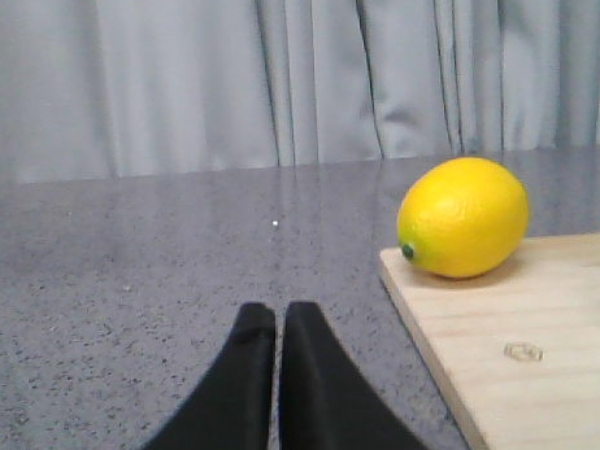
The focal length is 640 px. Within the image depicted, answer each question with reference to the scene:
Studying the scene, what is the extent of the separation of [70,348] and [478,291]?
236 mm

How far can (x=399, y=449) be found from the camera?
0.243 ft

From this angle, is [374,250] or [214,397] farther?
[374,250]

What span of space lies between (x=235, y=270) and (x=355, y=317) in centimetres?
11.0

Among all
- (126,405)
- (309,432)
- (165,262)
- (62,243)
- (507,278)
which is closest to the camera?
(309,432)

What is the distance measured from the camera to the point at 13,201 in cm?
65.9

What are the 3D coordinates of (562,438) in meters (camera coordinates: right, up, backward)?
(0.099, -0.080, -0.257)

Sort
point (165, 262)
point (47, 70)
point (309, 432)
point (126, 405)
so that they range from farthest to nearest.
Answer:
point (47, 70) > point (165, 262) > point (126, 405) > point (309, 432)

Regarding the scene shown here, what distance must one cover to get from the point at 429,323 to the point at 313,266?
0.138 meters

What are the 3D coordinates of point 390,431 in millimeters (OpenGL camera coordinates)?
(10, -24, -78)

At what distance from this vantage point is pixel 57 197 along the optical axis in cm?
66.8

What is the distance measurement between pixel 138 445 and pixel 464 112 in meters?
0.566

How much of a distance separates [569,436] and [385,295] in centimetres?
17.1

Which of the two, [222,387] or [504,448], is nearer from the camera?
[222,387]

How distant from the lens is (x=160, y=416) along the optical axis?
1.015 feet

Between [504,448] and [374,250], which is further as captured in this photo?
[374,250]

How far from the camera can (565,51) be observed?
73.6cm

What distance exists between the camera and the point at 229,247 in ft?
1.671

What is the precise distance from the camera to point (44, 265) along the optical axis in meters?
0.492

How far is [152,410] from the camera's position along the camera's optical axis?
0.314 metres

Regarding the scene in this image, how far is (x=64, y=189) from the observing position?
0.694 metres

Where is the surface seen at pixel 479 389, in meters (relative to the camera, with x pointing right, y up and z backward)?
(0.077, -0.070, -0.288)
